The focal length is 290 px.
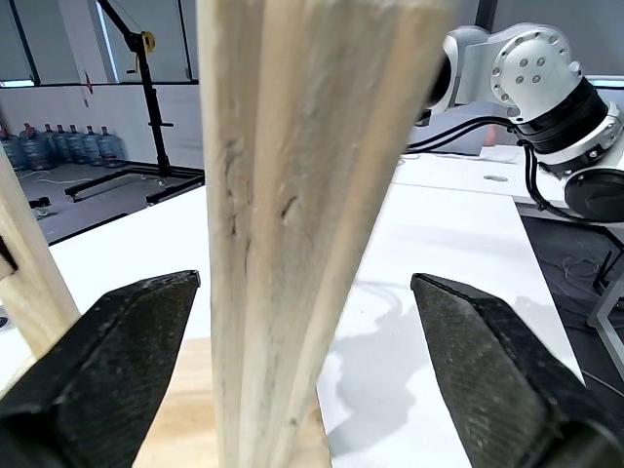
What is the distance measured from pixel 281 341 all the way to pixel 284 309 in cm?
1.2

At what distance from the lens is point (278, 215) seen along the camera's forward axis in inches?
2.84

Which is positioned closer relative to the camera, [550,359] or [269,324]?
[550,359]

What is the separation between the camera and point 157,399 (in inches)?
2.91

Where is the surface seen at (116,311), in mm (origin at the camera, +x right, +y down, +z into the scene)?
(-41, 12, 63)

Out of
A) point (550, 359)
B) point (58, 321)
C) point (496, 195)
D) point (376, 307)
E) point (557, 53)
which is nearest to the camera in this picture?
point (550, 359)

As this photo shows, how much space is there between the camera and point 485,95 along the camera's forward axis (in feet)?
0.885

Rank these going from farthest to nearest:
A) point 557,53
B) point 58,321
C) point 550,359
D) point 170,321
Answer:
point 557,53
point 58,321
point 170,321
point 550,359

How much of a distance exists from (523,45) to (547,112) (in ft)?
0.197

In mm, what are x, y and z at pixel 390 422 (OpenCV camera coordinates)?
(62, 132, 234)

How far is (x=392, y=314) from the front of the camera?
0.341 meters

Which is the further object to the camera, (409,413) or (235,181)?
(409,413)

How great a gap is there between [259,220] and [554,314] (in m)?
0.389

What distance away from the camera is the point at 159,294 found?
0.075 metres

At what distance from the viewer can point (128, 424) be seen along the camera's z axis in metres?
0.062

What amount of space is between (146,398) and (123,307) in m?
0.022

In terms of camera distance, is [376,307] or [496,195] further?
[496,195]

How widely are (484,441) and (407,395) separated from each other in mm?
216

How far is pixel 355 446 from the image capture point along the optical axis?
0.219 m

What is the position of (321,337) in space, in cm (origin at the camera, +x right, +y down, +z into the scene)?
(0.3, 2.7, 9.5)

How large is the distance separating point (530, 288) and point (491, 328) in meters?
0.399

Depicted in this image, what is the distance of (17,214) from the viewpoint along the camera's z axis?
13.7 centimetres

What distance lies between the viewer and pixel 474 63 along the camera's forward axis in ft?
0.830
